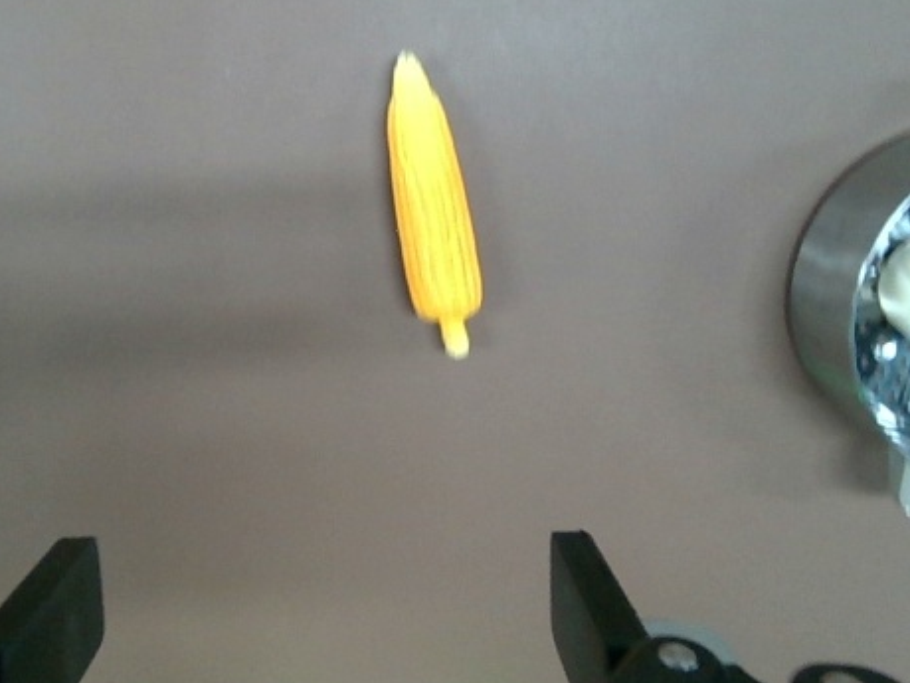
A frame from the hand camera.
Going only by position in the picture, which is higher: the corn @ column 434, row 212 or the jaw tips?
the corn @ column 434, row 212
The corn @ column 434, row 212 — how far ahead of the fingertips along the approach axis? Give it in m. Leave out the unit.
0.338
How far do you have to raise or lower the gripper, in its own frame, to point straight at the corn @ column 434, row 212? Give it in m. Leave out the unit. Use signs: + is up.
0.054
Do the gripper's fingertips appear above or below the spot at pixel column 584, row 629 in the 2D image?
above
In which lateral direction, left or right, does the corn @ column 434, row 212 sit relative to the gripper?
right
